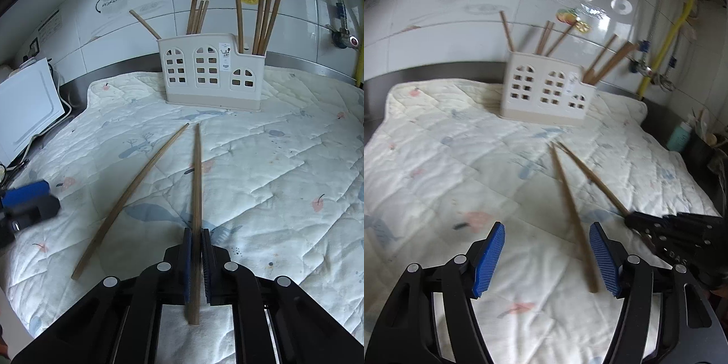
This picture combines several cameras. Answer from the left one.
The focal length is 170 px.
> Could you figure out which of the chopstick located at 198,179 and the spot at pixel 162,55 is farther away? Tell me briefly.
That would be the spot at pixel 162,55.
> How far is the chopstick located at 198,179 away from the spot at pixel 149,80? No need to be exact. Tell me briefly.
Straight line: 339 mm.
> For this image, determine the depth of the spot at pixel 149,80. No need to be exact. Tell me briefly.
The depth is 372 mm.
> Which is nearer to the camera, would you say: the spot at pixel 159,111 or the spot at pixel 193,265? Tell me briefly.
The spot at pixel 193,265 sits closer.
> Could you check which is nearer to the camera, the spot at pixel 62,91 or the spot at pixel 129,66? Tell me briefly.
The spot at pixel 129,66 is closer.
